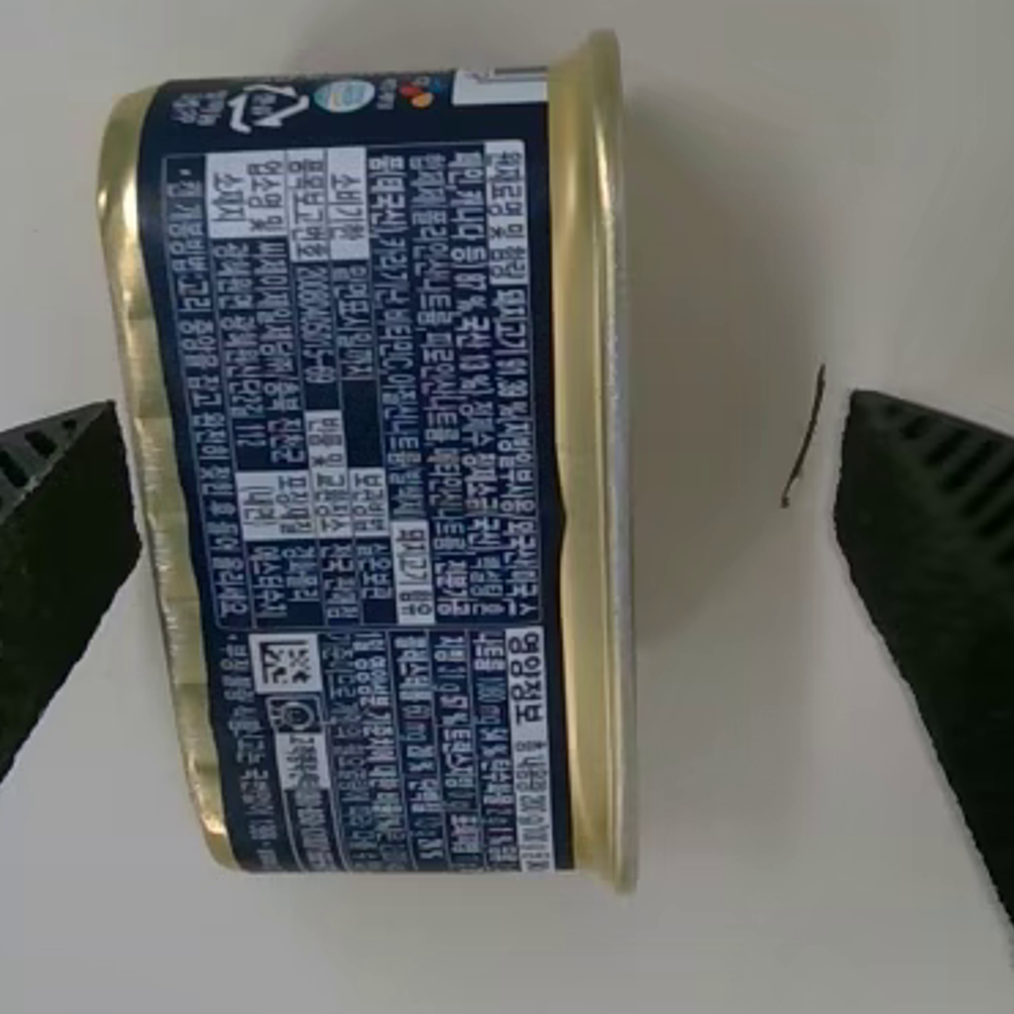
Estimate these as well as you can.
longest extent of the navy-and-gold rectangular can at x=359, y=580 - 8.8 cm
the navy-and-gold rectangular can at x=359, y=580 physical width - 5.0 cm
